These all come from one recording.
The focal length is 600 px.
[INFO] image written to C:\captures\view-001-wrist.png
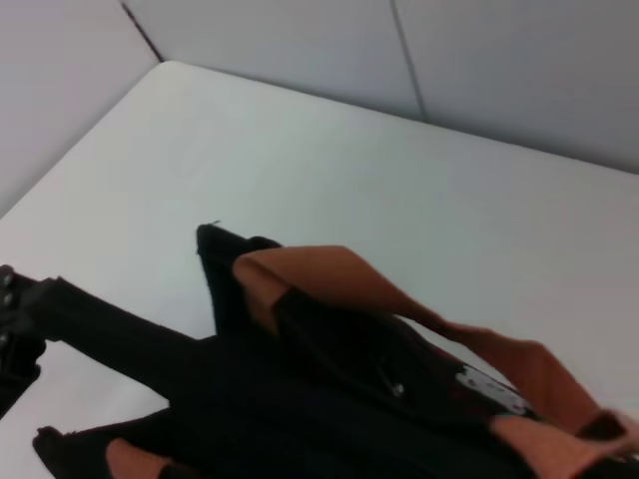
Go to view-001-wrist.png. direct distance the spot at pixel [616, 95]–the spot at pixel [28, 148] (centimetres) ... 63
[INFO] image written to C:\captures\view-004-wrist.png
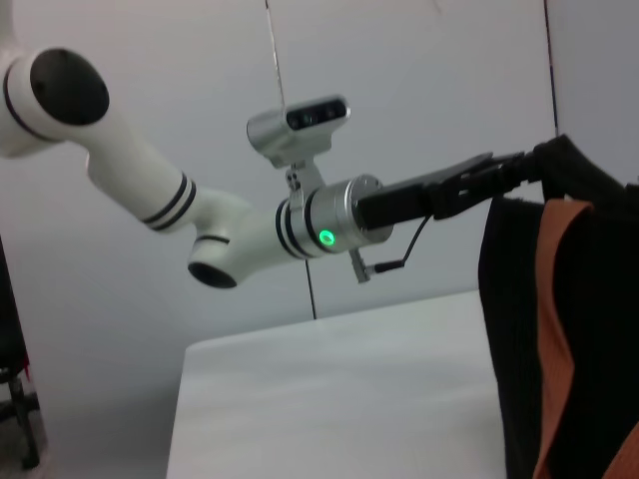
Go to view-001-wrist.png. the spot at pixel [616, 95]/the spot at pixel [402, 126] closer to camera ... spot at pixel [616, 95]
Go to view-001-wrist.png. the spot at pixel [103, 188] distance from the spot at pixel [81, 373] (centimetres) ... 23
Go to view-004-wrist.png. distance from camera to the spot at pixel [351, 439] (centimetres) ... 50
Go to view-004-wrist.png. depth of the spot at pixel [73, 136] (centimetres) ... 48
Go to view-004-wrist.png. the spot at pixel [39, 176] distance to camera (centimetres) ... 80
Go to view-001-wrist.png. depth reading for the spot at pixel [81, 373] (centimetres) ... 52
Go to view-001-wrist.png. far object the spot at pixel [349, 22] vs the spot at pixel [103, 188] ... spot at pixel [103, 188]
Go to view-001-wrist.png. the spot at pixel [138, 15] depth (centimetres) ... 76
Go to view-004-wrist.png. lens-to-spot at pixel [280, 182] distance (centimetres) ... 86
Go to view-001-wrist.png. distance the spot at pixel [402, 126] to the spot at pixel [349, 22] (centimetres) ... 10
